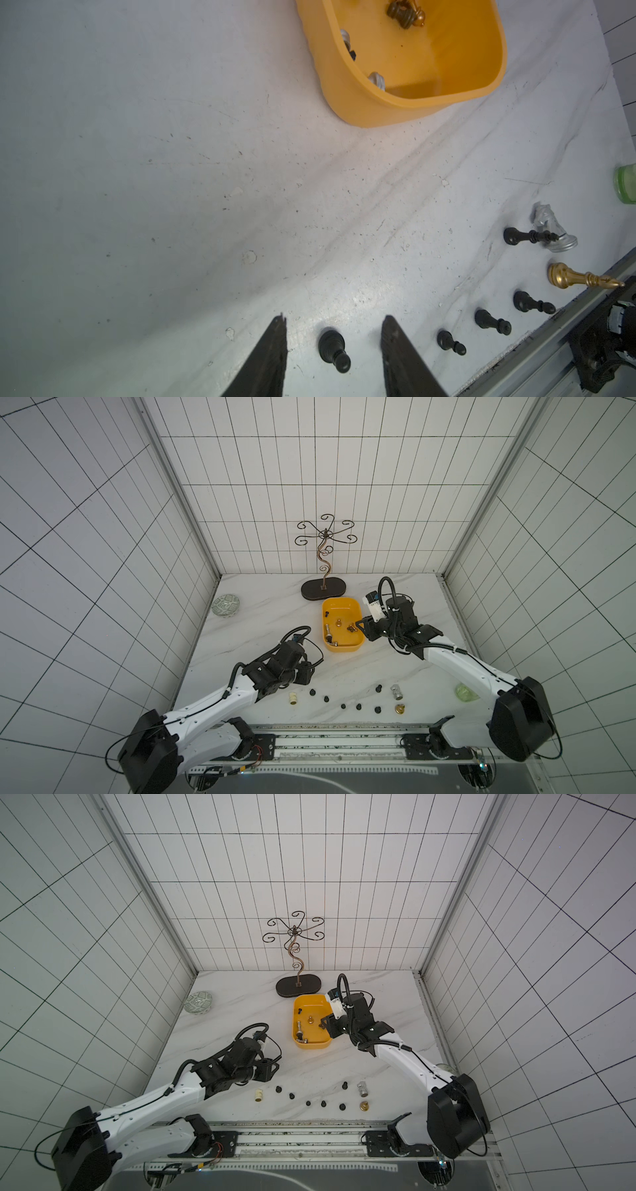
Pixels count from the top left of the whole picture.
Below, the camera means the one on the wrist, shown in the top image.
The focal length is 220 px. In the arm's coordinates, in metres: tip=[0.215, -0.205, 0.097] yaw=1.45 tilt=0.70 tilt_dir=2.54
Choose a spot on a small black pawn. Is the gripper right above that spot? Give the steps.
Small black pawn: at (333, 349)
Going straight down, the gripper lands at: (287, 283)
Offset right in the image: about 0.032 m
Offset up in the image: about -0.042 m
Image right, in the arm's axes = (cos(yaw), sin(yaw)) = (cos(1.45), sin(1.45)) = (0.121, 0.993)
Image up, in the arm's axes = (-sin(yaw), cos(yaw)) = (-0.993, 0.121)
Move = offset right * image right + offset up * image up = 0.032 * (0.121, 0.993) + (-0.042) * (-0.993, 0.121) = (0.046, 0.027) m
Goal = tip + move = (0.215, -0.205) + (0.046, 0.027) = (0.261, -0.178) m
Length of the move = sqrt(0.046^2 + 0.027^2) = 0.053 m
Lined up (within 0.02 m)? 0.053 >= 0.02, so no
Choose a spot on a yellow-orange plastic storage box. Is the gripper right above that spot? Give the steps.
Yellow-orange plastic storage box: at (361, 102)
Going straight down, the gripper lands at: (287, 283)
Offset right in the image: about 0.040 m
Offset up in the image: about 0.121 m
Image right, in the arm's axes = (cos(yaw), sin(yaw)) = (cos(1.45), sin(1.45)) = (0.121, 0.993)
Image up, in the arm's axes = (-sin(yaw), cos(yaw)) = (-0.993, 0.121)
Move = offset right * image right + offset up * image up = 0.040 * (0.121, 0.993) + 0.121 * (-0.993, 0.121) = (-0.115, 0.054) m
Goal = tip + move = (0.215, -0.205) + (-0.115, 0.054) = (0.100, -0.151) m
Length of the move = sqrt((-0.115)^2 + 0.054^2) = 0.127 m
Lined up (within 0.02 m)? 0.127 >= 0.02, so no
